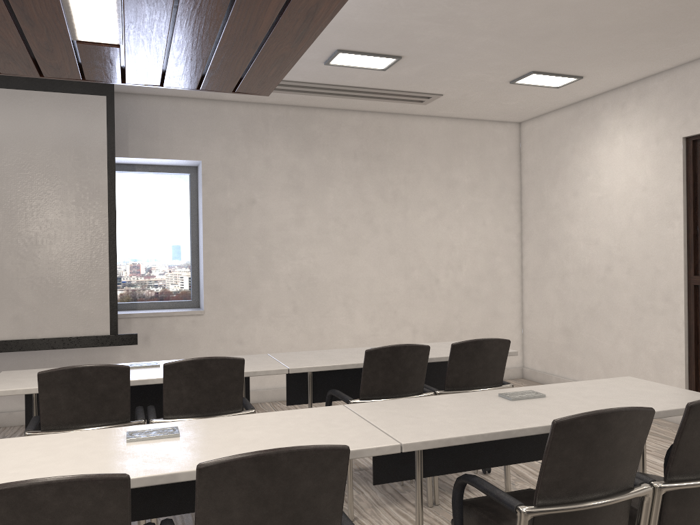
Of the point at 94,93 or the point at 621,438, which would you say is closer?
the point at 621,438

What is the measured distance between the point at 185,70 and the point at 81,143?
185cm

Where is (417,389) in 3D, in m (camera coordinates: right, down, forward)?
(0.37, 0.69, 3.31)

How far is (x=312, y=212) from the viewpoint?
612 centimetres

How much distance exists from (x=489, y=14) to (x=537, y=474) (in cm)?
294

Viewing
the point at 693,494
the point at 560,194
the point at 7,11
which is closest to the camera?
the point at 693,494

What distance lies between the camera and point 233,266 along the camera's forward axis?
5.85 meters

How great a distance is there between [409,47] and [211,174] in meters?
2.33

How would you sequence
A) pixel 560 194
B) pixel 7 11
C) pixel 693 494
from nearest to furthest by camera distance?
pixel 693 494 → pixel 7 11 → pixel 560 194

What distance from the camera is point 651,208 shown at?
5.23m

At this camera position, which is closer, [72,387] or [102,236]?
[72,387]

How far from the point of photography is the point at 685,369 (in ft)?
16.2

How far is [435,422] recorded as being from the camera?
222 cm

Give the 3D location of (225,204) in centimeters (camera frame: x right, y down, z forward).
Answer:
(-120, -56, 582)

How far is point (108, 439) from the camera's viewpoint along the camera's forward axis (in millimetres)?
2057

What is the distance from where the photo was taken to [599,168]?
5.80 meters

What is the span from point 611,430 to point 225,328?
4.49 meters

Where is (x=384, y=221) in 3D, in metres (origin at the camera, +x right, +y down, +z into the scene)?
(0.36, -0.43, 6.39)

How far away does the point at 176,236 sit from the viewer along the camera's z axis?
20.0 feet

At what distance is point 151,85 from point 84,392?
76.5 inches

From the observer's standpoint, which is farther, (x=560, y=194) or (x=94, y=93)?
(x=560, y=194)

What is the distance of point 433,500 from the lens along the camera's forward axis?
3473 millimetres

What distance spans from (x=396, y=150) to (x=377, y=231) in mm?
896
